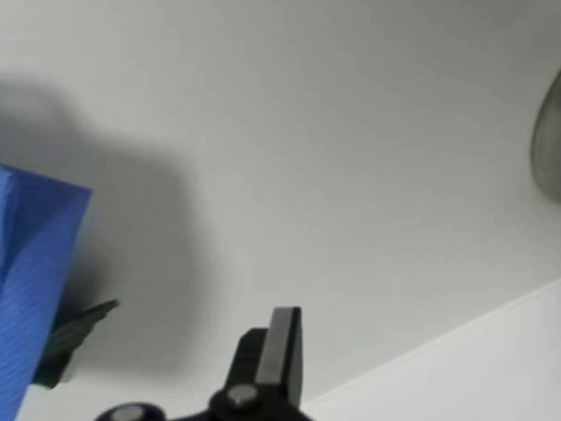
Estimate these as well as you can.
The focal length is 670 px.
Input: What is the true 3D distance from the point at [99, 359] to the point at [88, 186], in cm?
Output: 17.6
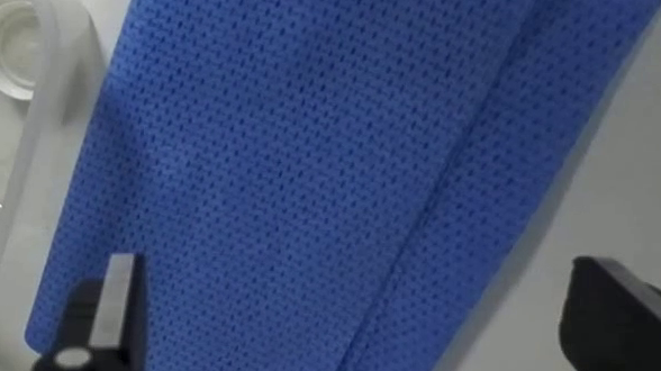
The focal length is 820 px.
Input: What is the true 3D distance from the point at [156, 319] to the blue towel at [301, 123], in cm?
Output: 9.1
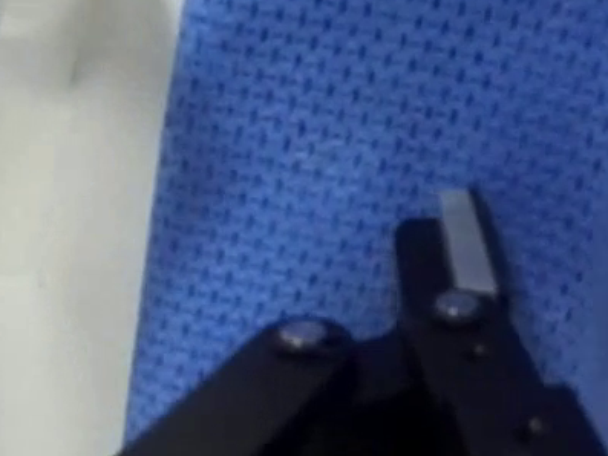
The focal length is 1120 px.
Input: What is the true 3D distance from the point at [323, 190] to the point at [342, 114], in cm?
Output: 1.3
